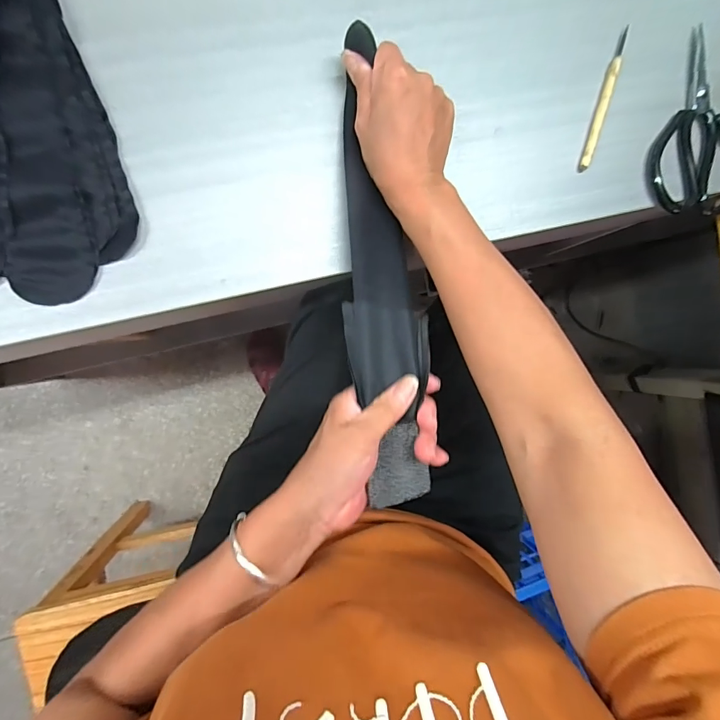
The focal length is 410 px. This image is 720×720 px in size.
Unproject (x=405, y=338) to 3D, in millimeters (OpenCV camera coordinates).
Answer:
(36, -17, 325)

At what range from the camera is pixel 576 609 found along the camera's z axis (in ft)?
0.721

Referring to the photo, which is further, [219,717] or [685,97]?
[685,97]

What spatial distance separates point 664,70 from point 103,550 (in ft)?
3.637

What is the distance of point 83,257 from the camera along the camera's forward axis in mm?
328

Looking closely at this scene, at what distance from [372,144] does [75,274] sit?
0.262m

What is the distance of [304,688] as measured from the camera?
21.7 centimetres

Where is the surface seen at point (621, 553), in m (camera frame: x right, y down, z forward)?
(0.135, 0.100, 0.210)

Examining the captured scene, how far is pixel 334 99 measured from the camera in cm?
36.1

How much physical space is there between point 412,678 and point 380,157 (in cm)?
34.9

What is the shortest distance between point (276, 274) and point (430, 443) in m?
0.196

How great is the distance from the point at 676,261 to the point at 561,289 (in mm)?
289

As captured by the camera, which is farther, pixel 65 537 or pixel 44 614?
pixel 65 537

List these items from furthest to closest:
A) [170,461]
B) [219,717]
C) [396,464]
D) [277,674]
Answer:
[170,461]
[396,464]
[277,674]
[219,717]

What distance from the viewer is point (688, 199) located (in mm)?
411

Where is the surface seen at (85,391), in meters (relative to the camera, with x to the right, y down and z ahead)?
(-0.669, 0.076, 0.990)

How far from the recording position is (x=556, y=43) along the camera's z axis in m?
0.396

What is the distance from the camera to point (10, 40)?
299 mm

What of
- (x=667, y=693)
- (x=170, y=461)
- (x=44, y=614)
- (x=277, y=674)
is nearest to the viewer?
(x=667, y=693)

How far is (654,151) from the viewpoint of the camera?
0.404 meters

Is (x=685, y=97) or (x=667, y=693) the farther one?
(x=685, y=97)

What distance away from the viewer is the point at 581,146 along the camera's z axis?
0.397m

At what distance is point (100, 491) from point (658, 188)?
1.215 m
